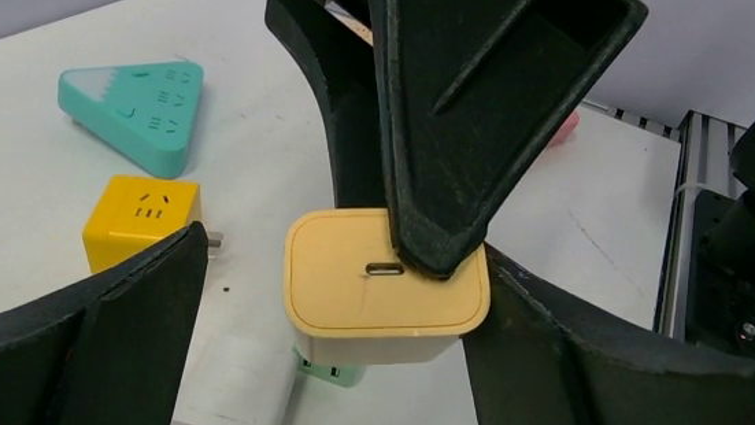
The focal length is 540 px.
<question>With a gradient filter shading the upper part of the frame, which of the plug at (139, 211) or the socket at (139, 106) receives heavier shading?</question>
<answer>the socket</answer>
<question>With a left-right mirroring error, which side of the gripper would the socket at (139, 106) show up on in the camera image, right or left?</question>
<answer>right</answer>
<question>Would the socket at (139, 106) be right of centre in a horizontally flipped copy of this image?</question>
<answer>yes</answer>
